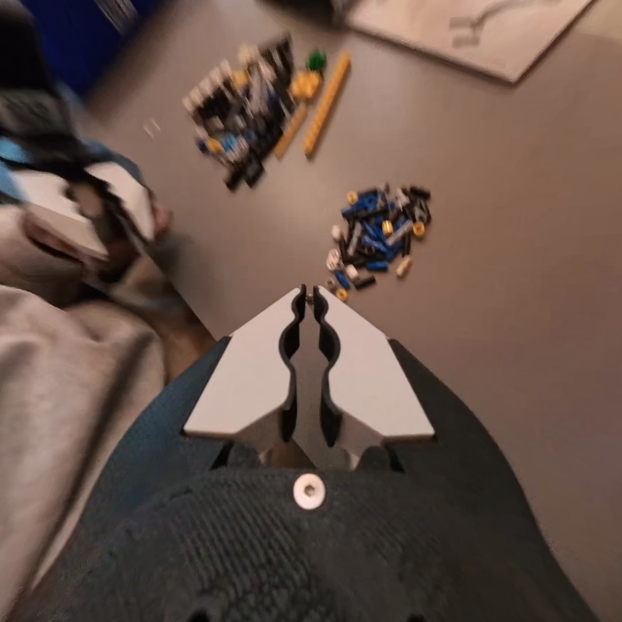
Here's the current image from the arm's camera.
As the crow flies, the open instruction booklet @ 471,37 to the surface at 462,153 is 10.2 centimetres.
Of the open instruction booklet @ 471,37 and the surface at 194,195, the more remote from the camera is the surface at 194,195.
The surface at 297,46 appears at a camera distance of 28.1 centimetres.
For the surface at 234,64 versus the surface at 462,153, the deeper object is the surface at 234,64.
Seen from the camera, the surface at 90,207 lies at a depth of 22.5 centimetres.
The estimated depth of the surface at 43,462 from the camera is 16.2 centimetres.
